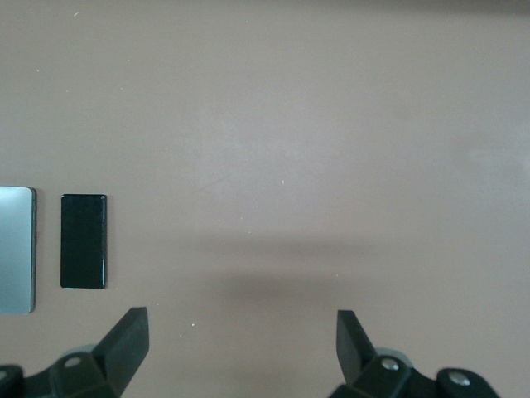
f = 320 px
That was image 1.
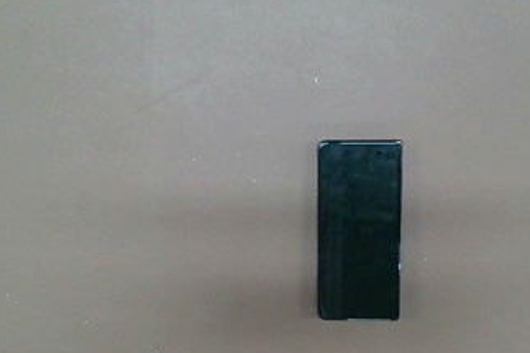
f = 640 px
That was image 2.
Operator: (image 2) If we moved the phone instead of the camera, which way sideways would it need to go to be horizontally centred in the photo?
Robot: Left.
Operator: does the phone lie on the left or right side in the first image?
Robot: Left.
